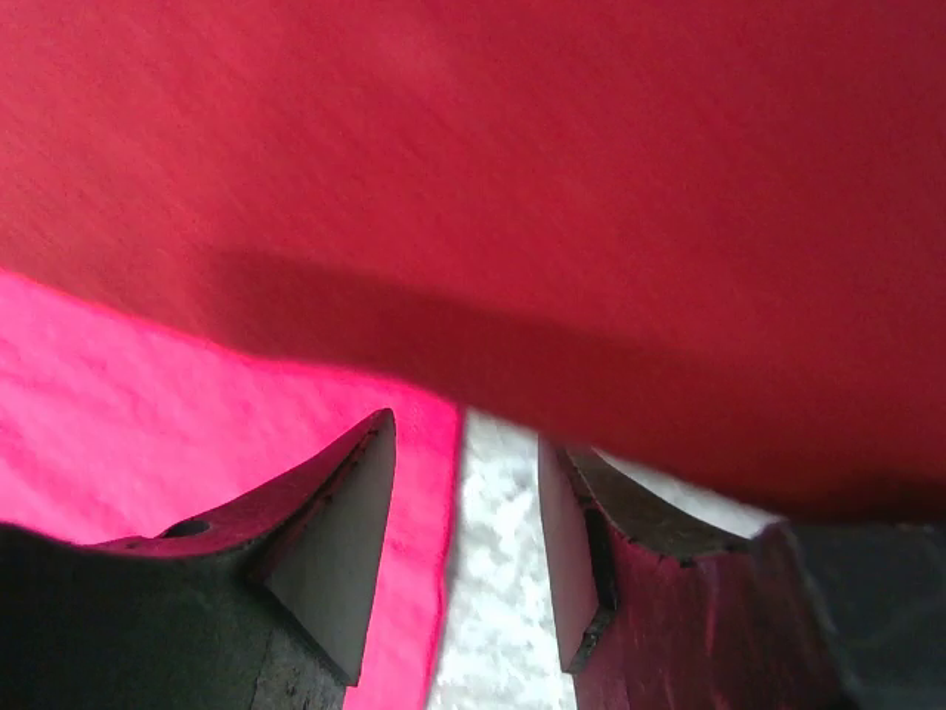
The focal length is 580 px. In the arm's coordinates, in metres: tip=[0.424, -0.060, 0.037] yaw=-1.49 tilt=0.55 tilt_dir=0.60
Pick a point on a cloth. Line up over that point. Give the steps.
Cloth: pixel (136, 428)
Where the gripper would land: (489, 385)
Gap right in the image ≈ -0.143 m
Gap up in the image ≈ -0.039 m
Image right, in the arm's axes = (cos(yaw), sin(yaw)) = (cos(-1.49), sin(-1.49)) = (0.081, -0.997)
Image up, in the arm's axes = (-sin(yaw), cos(yaw)) = (0.997, 0.081)
Move = gap right × image right + gap up × image up = -0.143 × (0.081, -0.997) + (-0.039) × (0.997, 0.081) = (-0.050, 0.139) m
New position = tip + move = (0.424, -0.060) + (-0.050, 0.139) = (0.374, 0.079) m
Distance to move = √((-0.050)² + 0.139²) = 0.148 m
Lined up to begin with (within 0.02 m)? 0.148 ≥ 0.02, so no
